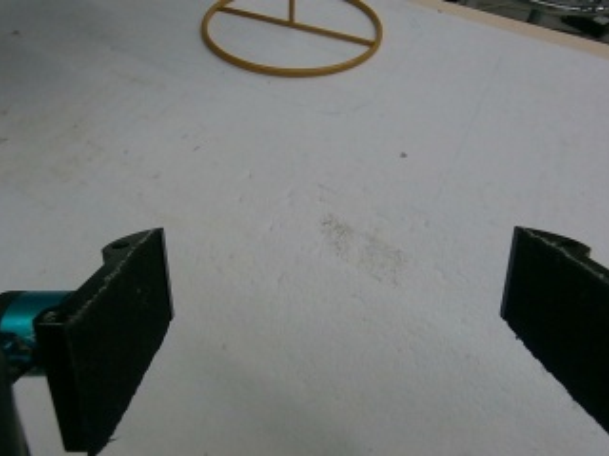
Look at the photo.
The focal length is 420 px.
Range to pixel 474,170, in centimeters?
26.4 centimeters
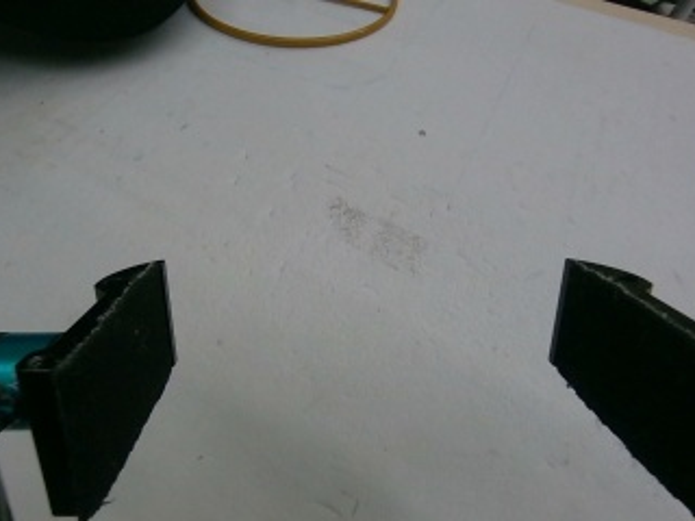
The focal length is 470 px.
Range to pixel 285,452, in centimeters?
16.1 centimeters
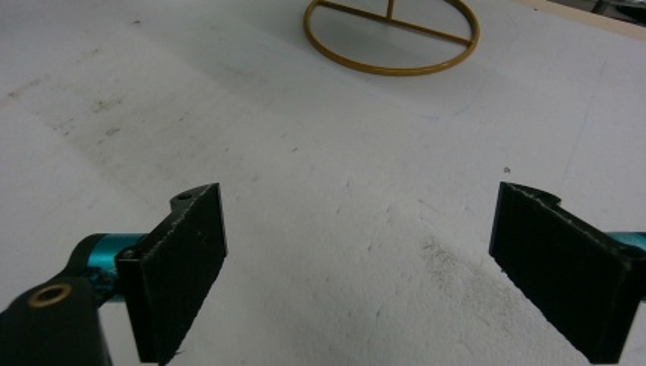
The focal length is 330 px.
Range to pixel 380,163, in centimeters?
20.7 centimeters
